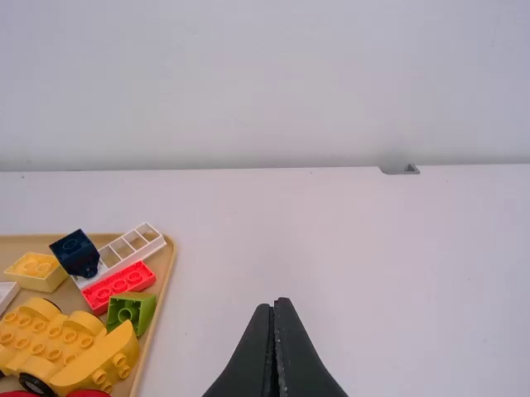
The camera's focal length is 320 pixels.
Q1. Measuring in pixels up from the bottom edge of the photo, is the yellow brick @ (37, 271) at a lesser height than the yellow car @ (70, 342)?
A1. No

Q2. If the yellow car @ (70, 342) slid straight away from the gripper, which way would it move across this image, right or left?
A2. Left

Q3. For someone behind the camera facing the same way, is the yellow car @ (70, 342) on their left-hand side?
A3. Yes

